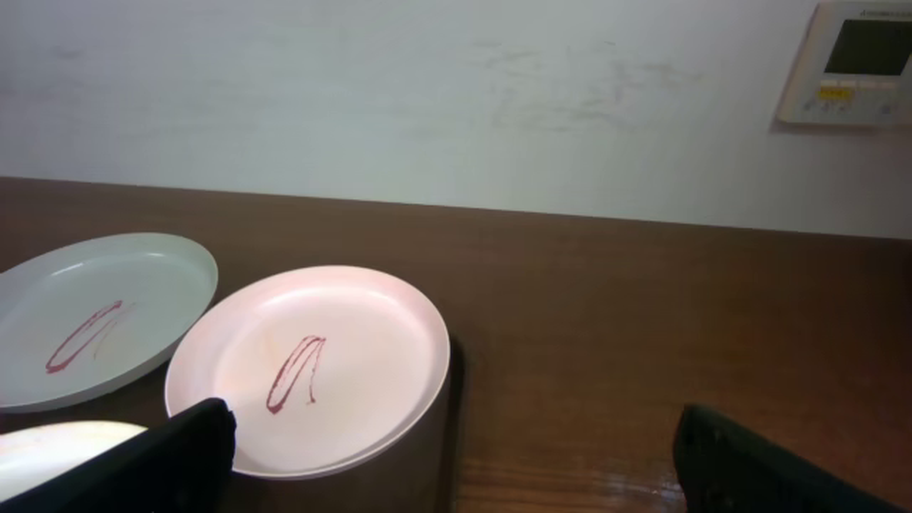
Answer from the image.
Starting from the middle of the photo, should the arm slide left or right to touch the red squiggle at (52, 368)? Left
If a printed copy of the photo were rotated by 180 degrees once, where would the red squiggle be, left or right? Right
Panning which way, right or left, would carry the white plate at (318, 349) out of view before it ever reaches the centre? Right
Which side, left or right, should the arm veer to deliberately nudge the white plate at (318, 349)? Left
